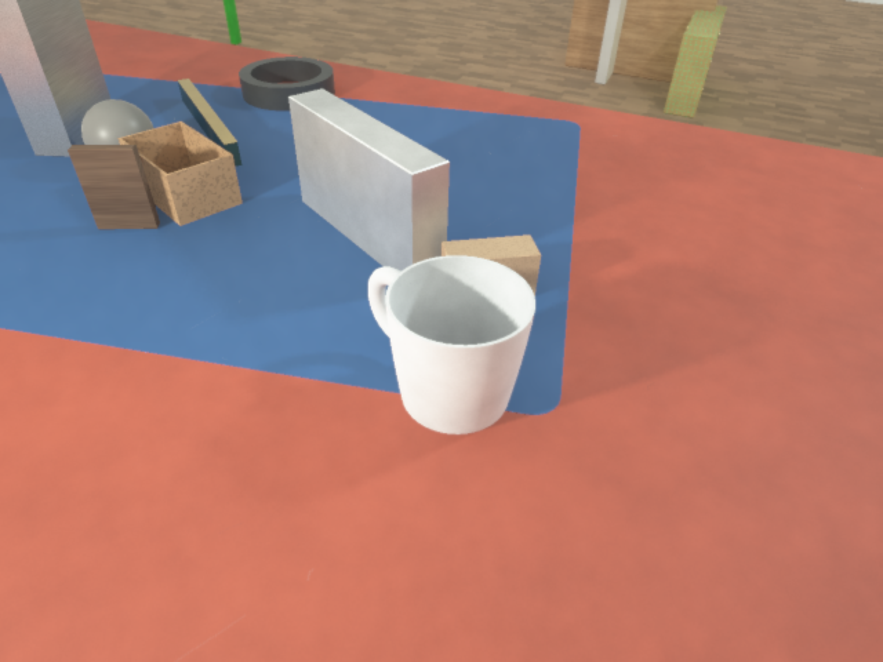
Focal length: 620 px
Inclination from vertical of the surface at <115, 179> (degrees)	0
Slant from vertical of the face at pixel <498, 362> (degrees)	4
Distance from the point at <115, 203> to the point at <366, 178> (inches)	8
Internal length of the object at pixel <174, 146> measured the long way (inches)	3
